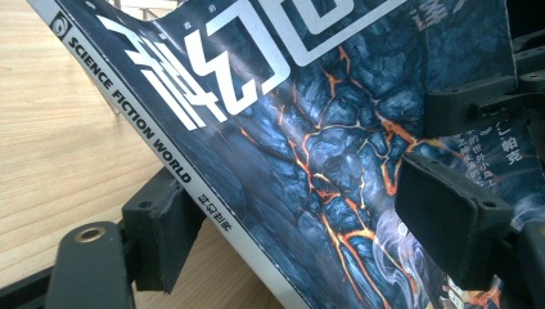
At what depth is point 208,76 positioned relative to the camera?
116 mm

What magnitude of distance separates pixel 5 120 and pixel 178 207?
0.213 metres

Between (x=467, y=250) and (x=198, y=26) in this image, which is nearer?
(x=467, y=250)

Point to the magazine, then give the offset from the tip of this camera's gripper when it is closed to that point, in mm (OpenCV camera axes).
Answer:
(309, 129), offset (9, -20, 28)

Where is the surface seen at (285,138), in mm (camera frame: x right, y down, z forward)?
(6, -8, 137)

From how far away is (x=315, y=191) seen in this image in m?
0.133

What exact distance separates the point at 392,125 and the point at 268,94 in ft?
0.221

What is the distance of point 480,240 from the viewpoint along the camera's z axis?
0.199 feet

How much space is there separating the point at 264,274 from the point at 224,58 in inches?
3.50

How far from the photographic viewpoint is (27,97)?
21.9 centimetres

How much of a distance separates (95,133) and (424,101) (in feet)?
0.742

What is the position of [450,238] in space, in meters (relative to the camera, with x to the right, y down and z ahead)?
(0.043, 0.020, 0.067)

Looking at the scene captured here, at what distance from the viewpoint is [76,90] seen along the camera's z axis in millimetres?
241

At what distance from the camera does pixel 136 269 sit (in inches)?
2.43

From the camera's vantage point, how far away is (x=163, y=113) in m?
0.075

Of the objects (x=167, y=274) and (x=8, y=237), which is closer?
(x=167, y=274)

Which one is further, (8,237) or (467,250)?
(8,237)

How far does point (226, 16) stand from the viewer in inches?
4.57
